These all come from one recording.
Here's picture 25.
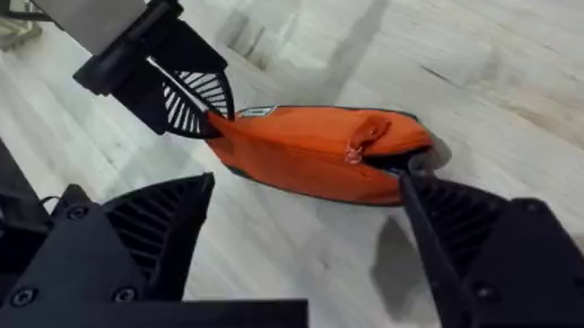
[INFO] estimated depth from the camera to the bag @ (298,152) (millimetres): 335
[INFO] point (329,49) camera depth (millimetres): 445
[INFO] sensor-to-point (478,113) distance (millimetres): 359
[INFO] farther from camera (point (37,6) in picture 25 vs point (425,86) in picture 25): point (425,86) in picture 25
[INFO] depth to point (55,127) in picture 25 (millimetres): 670
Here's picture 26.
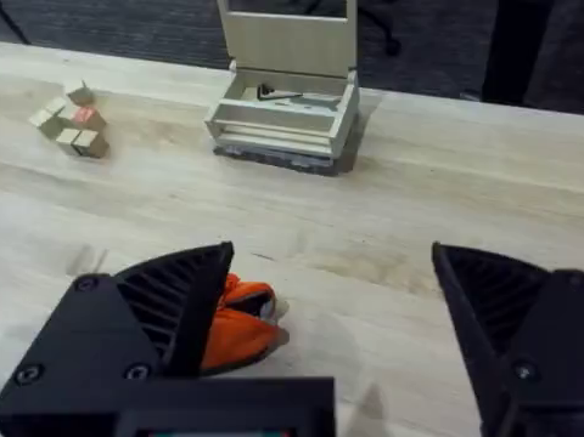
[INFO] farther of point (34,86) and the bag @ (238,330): point (34,86)
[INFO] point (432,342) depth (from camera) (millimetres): 464
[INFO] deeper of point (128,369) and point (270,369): point (270,369)
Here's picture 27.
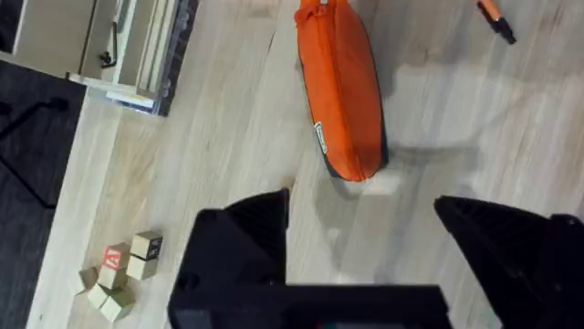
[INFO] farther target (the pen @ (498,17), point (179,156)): point (179,156)
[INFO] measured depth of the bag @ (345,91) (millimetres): 351
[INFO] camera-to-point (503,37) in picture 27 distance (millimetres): 390
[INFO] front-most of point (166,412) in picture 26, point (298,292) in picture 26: point (166,412) in picture 26
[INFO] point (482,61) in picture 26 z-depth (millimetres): 1871
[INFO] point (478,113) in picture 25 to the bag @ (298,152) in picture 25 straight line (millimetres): 165
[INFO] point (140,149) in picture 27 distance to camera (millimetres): 538
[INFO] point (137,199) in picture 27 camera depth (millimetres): 537
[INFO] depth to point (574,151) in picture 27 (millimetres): 364
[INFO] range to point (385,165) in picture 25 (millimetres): 318
